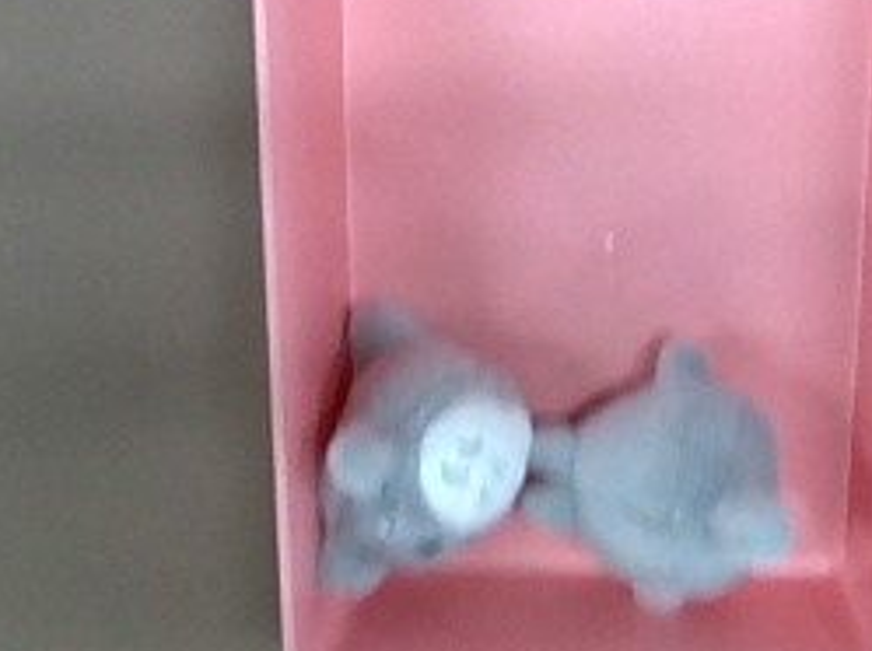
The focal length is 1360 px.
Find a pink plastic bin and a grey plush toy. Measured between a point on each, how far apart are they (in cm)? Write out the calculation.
Pink plastic bin: at (600, 103), depth ≈ 56.6 cm
Grey plush toy: at (663, 481), depth ≈ 53.7 cm
Difference across the image ≈ 15.4 cm
Depth difference = 56.6 − 53.7 = 2.9 cm
Distance = √(difference across the image² + depth difference²) = √(15.4² + 2.9²) = 15.7 cm
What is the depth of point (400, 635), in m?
0.551
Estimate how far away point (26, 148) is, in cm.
57.6
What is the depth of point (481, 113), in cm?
56.8
